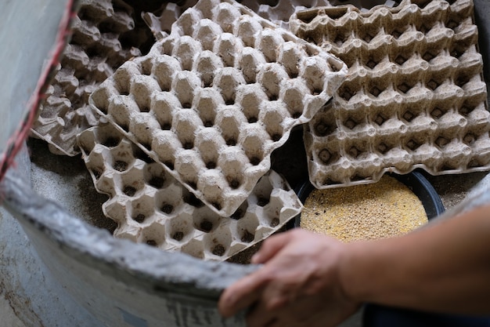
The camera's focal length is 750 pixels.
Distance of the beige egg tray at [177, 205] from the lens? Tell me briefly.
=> Its depth is about 1.21 m.
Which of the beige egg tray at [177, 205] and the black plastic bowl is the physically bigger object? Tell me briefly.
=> The beige egg tray is bigger.
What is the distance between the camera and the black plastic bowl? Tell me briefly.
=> Depth: 1.29 m.
